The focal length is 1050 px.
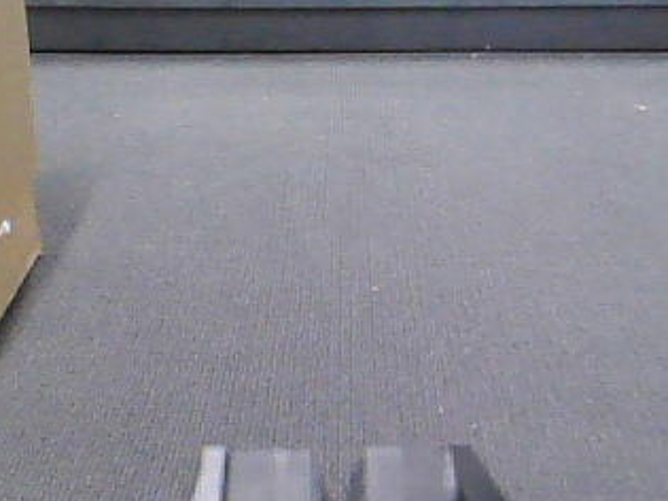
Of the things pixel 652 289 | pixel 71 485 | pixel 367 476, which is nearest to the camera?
pixel 367 476

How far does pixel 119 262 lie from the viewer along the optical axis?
1.799 ft

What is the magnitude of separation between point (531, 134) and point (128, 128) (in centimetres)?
28.3

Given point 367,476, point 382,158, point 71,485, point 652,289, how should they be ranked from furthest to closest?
point 382,158, point 652,289, point 71,485, point 367,476

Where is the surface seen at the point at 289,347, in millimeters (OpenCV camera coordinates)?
(-19, 42, 463)

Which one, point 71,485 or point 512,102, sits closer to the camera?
point 71,485

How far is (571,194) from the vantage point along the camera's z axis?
2.053 feet

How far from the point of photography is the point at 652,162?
67.5 centimetres

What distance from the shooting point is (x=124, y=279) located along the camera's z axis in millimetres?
530

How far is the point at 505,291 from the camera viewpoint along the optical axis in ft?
1.674

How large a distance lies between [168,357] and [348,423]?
0.093 m

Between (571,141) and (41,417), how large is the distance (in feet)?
1.411

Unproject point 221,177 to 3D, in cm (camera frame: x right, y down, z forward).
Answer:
(-7.0, -4.6, 66.0)

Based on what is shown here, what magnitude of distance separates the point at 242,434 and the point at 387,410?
5.7 cm

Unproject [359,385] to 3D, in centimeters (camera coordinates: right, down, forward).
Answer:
(1.0, 5.5, 43.3)

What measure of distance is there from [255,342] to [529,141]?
320mm

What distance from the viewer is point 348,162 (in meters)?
0.681

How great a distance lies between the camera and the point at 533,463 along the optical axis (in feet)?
1.256

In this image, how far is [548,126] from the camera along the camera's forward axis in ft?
2.445

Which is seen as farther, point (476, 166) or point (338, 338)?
point (476, 166)

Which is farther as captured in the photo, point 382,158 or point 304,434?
point 382,158

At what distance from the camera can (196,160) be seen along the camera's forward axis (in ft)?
2.263

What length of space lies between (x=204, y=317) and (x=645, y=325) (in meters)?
0.200
